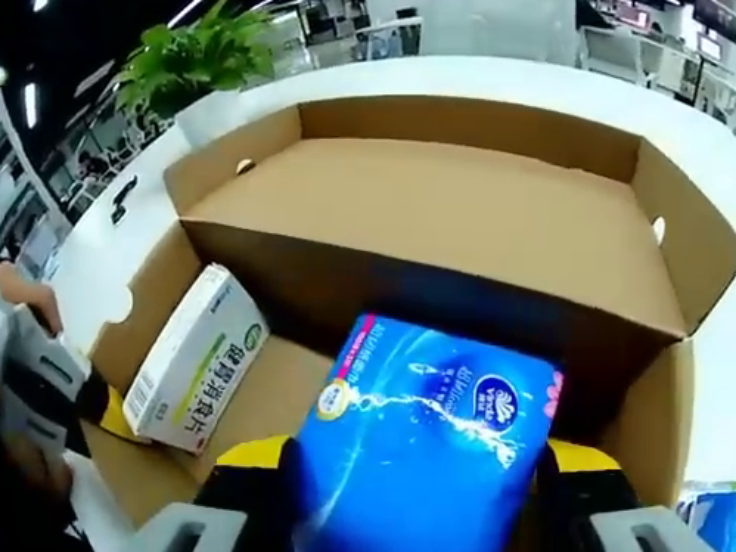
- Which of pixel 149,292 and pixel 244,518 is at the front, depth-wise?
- pixel 244,518
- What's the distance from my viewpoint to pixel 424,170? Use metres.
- approximately 0.179 metres
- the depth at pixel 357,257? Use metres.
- approximately 0.126 metres
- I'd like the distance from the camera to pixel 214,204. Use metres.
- approximately 0.194 metres
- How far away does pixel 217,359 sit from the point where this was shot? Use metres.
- approximately 0.179 metres
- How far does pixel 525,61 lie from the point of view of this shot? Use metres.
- approximately 0.573 metres
